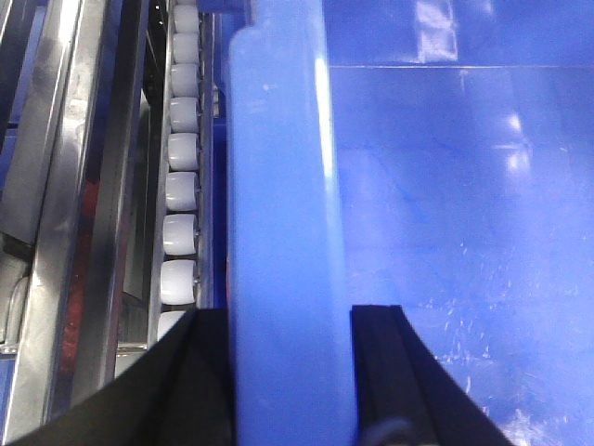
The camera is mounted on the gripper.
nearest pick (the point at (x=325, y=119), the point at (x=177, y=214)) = the point at (x=325, y=119)
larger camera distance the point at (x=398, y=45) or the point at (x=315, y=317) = the point at (x=398, y=45)
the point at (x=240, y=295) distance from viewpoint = 8.1 cm
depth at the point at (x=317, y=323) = 8.0 cm
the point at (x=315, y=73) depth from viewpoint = 8.8 cm
